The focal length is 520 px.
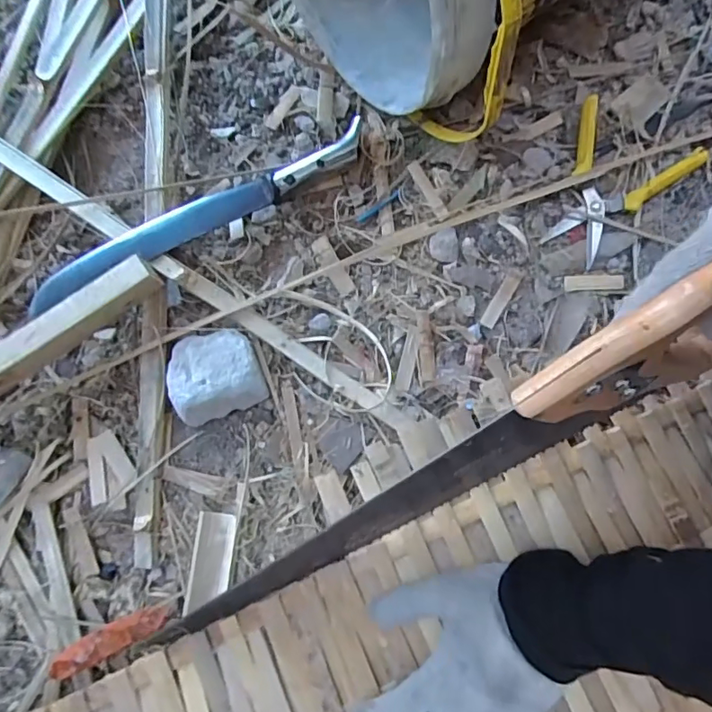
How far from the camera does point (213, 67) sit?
62.3 cm

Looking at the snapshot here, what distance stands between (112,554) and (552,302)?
0.514 m

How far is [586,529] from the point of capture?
0.413m

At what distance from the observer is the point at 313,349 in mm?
550

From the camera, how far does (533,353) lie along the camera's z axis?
53.1 centimetres

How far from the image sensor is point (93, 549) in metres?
0.520

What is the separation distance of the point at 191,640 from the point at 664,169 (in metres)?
0.642

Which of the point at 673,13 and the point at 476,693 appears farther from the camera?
the point at 673,13

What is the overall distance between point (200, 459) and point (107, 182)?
0.347 meters

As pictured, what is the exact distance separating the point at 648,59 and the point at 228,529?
67.8 cm

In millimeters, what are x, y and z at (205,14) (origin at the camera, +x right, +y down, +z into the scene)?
(-178, -403, 617)

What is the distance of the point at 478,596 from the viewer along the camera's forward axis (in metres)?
0.377

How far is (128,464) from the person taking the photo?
53.4cm

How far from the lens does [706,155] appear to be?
0.537 metres

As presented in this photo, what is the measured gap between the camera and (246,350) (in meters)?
0.526

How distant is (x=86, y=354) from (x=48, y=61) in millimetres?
327

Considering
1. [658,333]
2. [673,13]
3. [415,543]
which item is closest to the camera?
[658,333]

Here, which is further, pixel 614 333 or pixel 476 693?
pixel 476 693

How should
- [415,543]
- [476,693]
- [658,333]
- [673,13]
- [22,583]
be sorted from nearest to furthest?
[658,333]
[476,693]
[415,543]
[22,583]
[673,13]

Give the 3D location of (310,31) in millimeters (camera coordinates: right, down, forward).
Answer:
(-53, -377, 608)

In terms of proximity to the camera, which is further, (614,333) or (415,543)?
(415,543)

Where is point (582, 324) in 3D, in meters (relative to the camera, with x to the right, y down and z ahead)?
(0.230, -0.032, 0.530)
